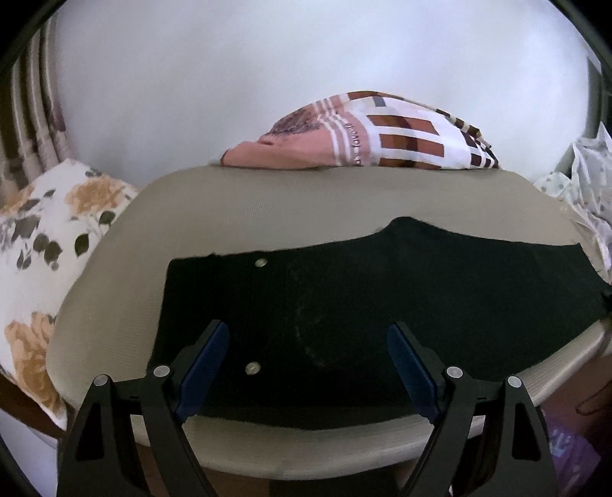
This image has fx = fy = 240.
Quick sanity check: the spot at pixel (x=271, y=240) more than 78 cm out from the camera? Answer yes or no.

no

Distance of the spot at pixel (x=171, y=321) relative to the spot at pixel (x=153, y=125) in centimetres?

around 70.0 cm

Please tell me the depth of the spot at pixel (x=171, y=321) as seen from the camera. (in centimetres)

around 19.0 cm

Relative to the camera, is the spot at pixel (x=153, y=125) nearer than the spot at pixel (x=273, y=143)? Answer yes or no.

no

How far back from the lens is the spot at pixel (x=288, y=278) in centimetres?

around 23.8 cm

